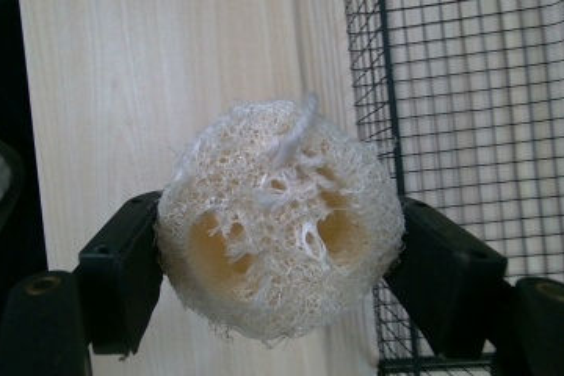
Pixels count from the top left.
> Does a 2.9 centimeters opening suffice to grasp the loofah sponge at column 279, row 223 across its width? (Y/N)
N
